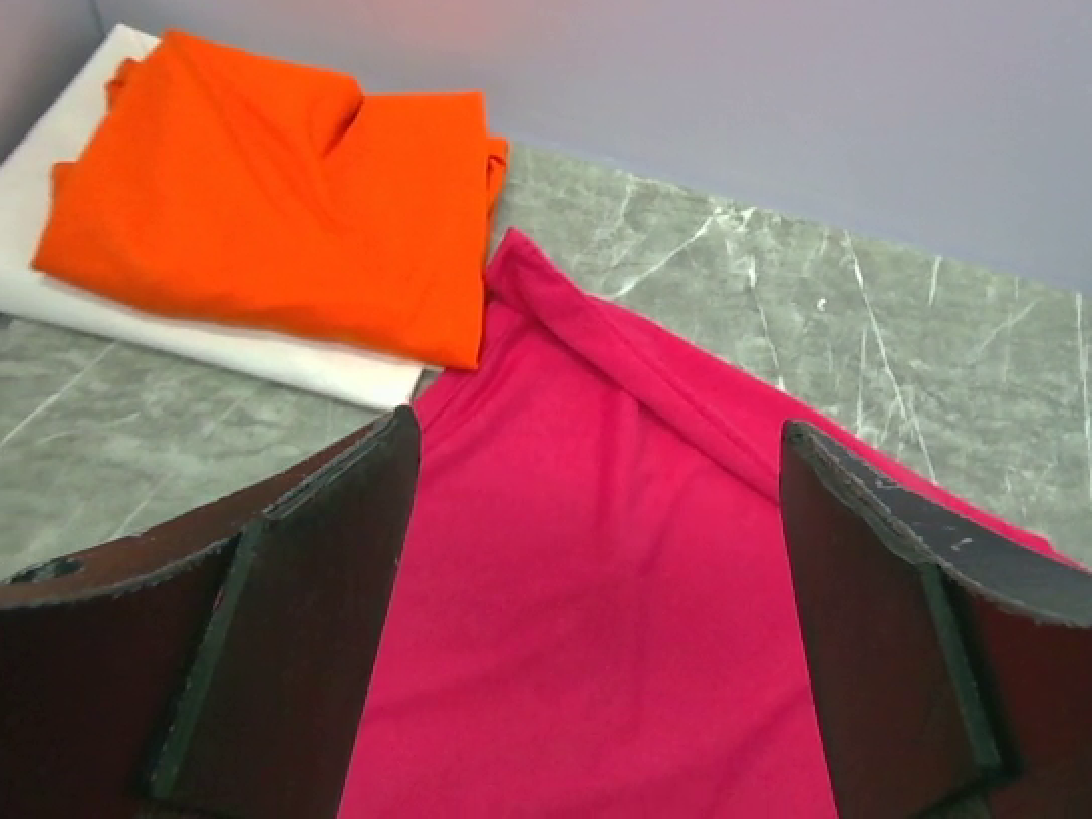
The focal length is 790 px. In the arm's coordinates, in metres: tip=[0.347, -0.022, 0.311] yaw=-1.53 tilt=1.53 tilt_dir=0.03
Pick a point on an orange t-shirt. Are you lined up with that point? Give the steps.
Orange t-shirt: at (243, 191)
Going straight down, the gripper lands at: (433, 730)
Error right in the picture ≈ -0.157 m
Error up in the picture ≈ 0.263 m
Picture right, in the arm's axes = (cos(yaw), sin(yaw)) = (cos(-1.53), sin(-1.53)) = (0.041, -0.999)
Picture up, in the arm's axes = (-sin(yaw), cos(yaw)) = (0.999, 0.041)
Move = error right · picture right + error up · picture up = -0.157 · (0.041, -0.999) + 0.263 · (0.999, 0.041) = (0.256, 0.168) m
Goal = tip + move = (0.347, -0.022) + (0.256, 0.168) = (0.603, 0.146) m
Distance to move = √(0.256² + 0.168²) = 0.306 m
Lined up (within 0.02 m)? 0.306 ≥ 0.02, so no
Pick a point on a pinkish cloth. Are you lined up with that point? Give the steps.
Pinkish cloth: at (593, 657)
Going straight down, the gripper lands at: (433, 730)
Error right in the picture ≈ 0.076 m
Error up in the picture ≈ 0.041 m
Picture right, in the arm's axes = (cos(yaw), sin(yaw)) = (cos(-1.53), sin(-1.53)) = (0.041, -0.999)
Picture up, in the arm's axes = (-sin(yaw), cos(yaw)) = (0.999, 0.041)
Move = error right · picture right + error up · picture up = 0.076 · (0.041, -0.999) + 0.041 · (0.999, 0.041) = (0.044, -0.074) m
Goal = tip + move = (0.347, -0.022) + (0.044, -0.074) = (0.391, -0.096) m
Distance to move = √(0.044² + (-0.074)²) = 0.086 m
Lined up (within 0.02 m)? 0.086 ≥ 0.02, so no
